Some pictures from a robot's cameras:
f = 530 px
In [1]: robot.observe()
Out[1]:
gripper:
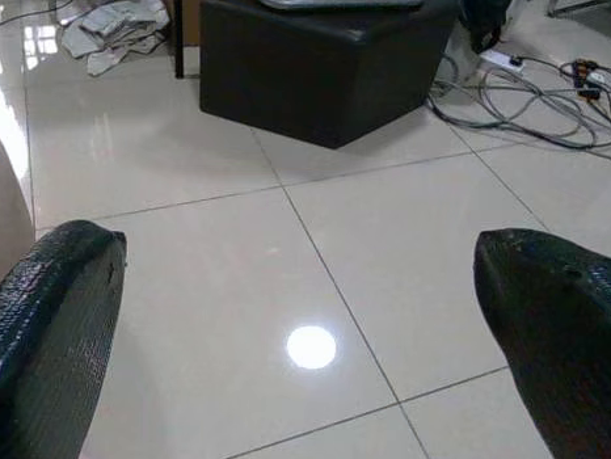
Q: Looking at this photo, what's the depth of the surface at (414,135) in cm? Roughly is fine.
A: About 132 cm.
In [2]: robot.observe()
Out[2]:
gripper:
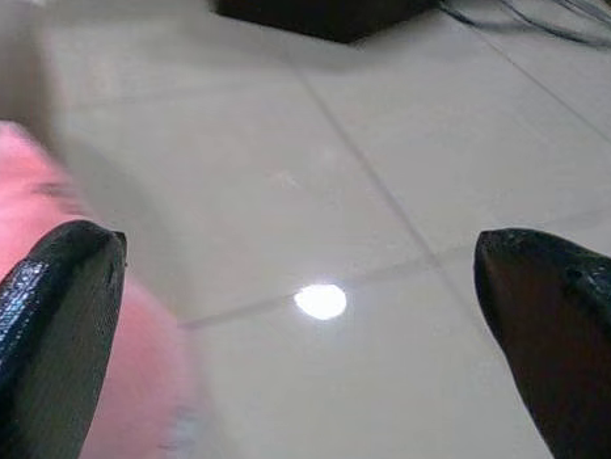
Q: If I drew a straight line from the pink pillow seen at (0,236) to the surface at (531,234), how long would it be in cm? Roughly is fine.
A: About 36 cm.
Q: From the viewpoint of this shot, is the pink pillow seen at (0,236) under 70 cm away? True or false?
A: True.
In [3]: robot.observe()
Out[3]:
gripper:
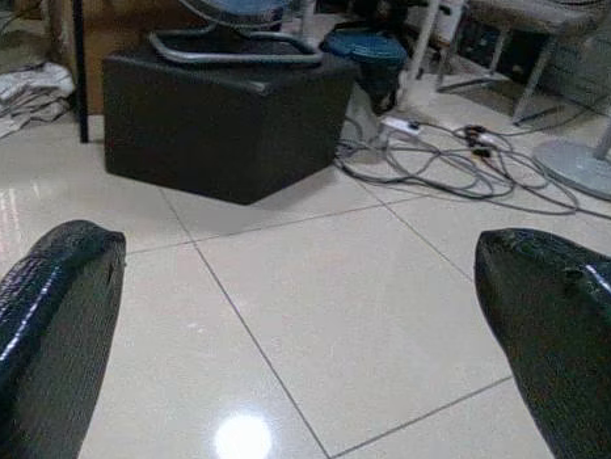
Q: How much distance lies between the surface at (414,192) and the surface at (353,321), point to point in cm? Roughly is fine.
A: About 52 cm.
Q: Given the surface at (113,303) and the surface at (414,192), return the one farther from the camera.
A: The surface at (414,192).
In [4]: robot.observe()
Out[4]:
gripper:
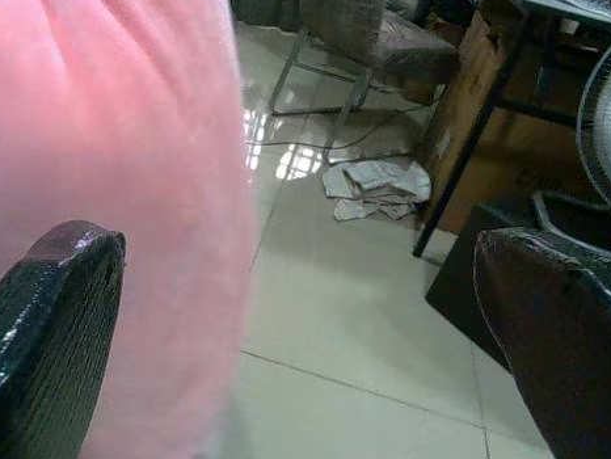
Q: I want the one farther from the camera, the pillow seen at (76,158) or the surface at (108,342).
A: The pillow seen at (76,158).
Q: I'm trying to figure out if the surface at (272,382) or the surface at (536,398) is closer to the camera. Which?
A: The surface at (536,398).
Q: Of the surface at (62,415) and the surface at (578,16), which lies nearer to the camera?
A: The surface at (62,415).
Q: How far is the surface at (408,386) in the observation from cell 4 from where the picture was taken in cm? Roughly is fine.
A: About 105 cm.
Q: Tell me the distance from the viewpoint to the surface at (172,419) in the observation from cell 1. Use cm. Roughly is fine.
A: About 79 cm.
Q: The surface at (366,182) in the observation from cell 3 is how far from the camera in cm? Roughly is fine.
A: About 138 cm.
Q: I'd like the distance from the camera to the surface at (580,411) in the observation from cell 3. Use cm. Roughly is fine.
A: About 8 cm.
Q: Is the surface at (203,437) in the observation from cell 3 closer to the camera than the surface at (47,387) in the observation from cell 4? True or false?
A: False.
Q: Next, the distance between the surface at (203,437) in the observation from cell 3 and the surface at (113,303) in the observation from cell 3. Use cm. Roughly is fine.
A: About 72 cm.
